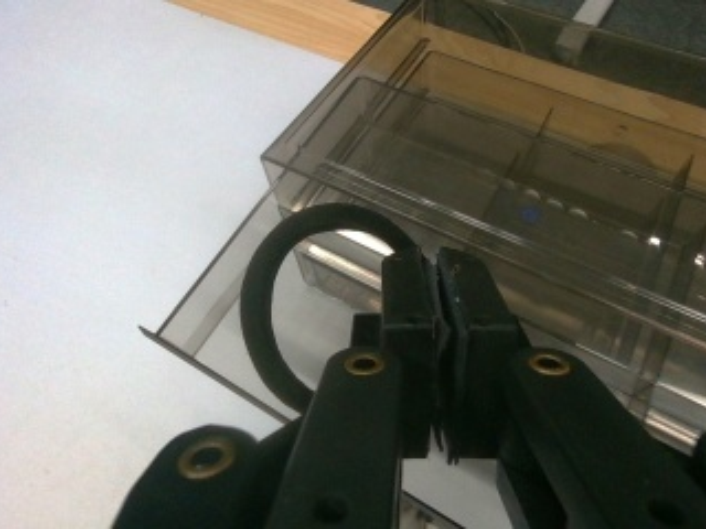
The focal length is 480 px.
**Question:** which one is more distant the point at (455, 329) or the point at (140, 386)
**Answer:** point at (140, 386)

**Question:** What's the distance to the point at (702, 89) from the camera position? Give it in mm.
**Answer:** 198

**Question:** Along the viewing direction, how far away is the point at (426, 208)? Give it in mm.
**Answer:** 163

**Question:** Which sits in front relative to the camera, the point at (212, 234) or the point at (283, 190)?
**Answer:** point at (283, 190)

**Question:** Judging from the image, how far is the point at (455, 329) from the point at (212, 234)? Give it in mm.
**Answer:** 237

**Question:** What's the 3D distance the point at (426, 208) to the point at (283, 190)? Give it in mm.
**Answer:** 56

**Question:** If you measured straight from the point at (702, 89) to the point at (140, 386) with a ruler, what would you get? Give it in mm.
**Answer:** 299

**Question:** Tell me how far into the scene the point at (329, 281) sits, measured from the camera. Give it in mm.
**Answer:** 241

